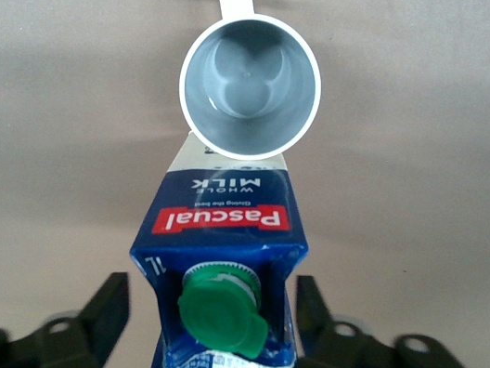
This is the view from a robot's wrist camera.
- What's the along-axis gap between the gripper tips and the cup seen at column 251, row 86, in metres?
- about 0.144 metres
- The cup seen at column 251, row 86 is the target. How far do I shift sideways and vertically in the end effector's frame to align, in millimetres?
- 23 millimetres right and 114 millimetres up
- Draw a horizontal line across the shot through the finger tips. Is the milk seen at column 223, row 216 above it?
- yes
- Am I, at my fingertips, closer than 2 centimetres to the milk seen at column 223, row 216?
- no
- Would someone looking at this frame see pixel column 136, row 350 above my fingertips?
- no
